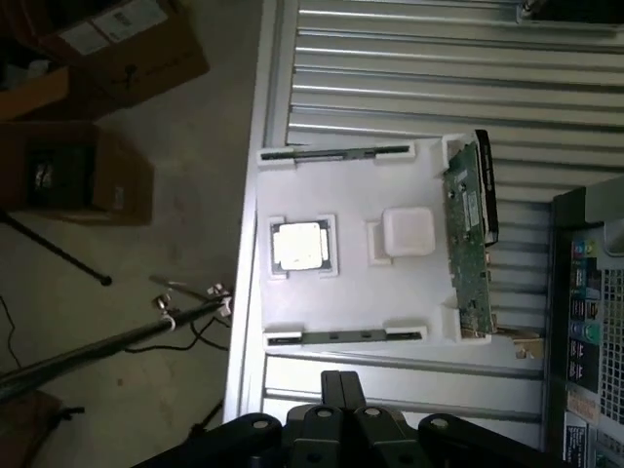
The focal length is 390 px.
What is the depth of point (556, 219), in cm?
34.8
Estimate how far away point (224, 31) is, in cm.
130.2
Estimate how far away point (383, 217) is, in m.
0.225
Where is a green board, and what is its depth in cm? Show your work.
Position in the image: (462, 182)
Edge pixels: (458, 153), (476, 337)
Span in the image = sqrt((476 - 458)^2 + (337 - 153)^2) = 185 px
Real span: about 15.1 cm
Depth = focal length * real span / span in the image = 390 * 15.1 / 185 = 31.8 cm
